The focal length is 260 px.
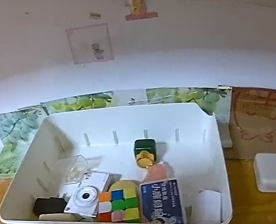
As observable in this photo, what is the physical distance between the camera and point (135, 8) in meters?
0.403

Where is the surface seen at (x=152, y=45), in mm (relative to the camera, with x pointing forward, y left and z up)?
(438, -27, 115)

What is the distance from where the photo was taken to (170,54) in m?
0.446

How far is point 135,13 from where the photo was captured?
16.11 inches

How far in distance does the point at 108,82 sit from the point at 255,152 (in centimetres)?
30.0

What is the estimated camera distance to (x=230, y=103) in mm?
481

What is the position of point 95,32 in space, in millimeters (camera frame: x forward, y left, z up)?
(433, 67, 139)

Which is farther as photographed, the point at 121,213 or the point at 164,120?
the point at 164,120

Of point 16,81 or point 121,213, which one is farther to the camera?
point 16,81

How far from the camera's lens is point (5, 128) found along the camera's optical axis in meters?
0.564

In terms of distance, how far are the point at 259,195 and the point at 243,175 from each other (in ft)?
0.163

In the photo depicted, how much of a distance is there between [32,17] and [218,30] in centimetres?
30.8

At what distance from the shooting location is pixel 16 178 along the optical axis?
0.371 meters

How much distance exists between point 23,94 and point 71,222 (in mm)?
324

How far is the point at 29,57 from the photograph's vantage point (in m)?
0.463

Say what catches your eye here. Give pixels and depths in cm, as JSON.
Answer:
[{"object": "black charger", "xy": [49, 206], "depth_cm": 38.6}, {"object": "colour cube", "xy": [118, 205], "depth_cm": 33.5}, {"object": "green-capped bottle", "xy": [145, 151], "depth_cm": 45.0}, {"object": "blue medicine box", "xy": [162, 202], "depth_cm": 33.5}]

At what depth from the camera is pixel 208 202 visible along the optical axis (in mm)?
322

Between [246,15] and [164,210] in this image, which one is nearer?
[164,210]
